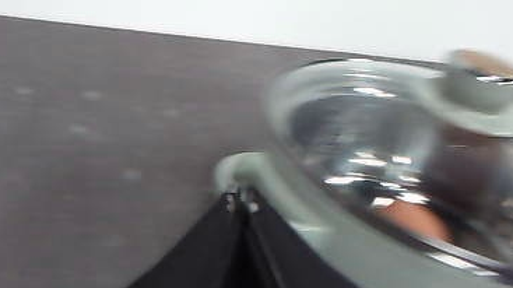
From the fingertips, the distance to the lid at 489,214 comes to 35.8 centimetres.
